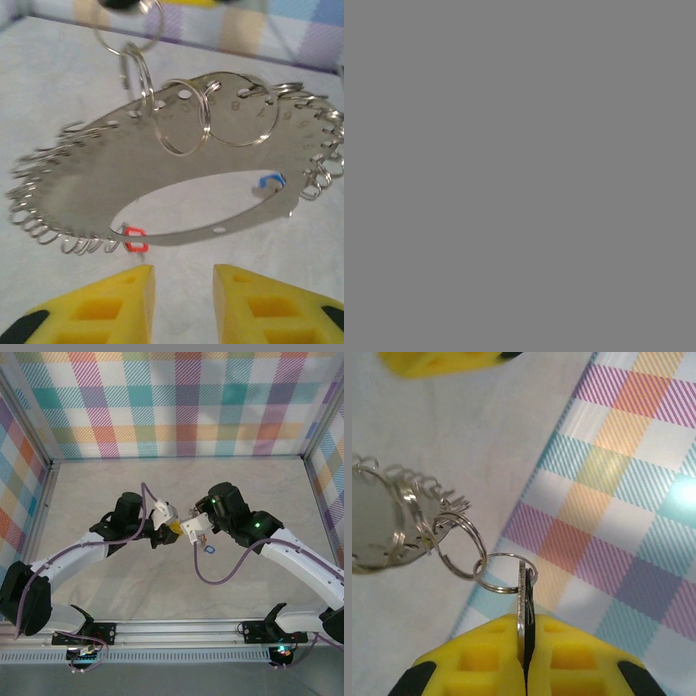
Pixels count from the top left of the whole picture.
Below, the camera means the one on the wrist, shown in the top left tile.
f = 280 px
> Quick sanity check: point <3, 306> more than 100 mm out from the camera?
yes
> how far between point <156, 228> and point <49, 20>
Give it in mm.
approx. 585 mm
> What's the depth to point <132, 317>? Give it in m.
approx. 0.061 m
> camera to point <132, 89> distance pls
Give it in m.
approx. 0.484 m
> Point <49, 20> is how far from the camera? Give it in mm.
approx. 647 mm
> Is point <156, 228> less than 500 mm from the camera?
yes
